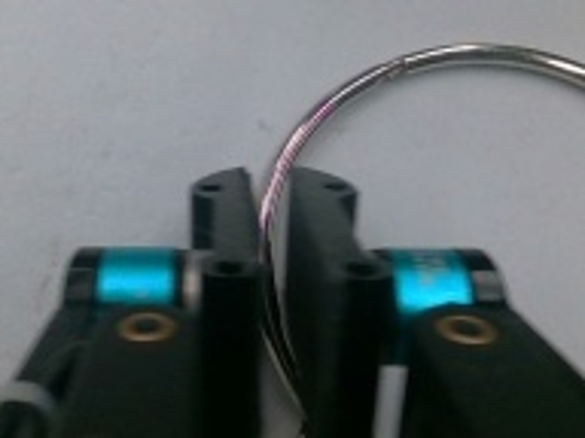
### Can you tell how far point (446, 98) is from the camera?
0.130 m.

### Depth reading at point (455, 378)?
About 0.067 m.

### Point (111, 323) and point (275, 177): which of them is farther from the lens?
Point (275, 177) sits farther back.

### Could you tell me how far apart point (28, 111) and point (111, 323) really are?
That's roughly 0.062 m.

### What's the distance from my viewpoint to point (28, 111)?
About 0.116 m.

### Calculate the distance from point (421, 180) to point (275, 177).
About 0.027 m, straight-line.

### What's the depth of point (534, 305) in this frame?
Depth: 0.118 m.

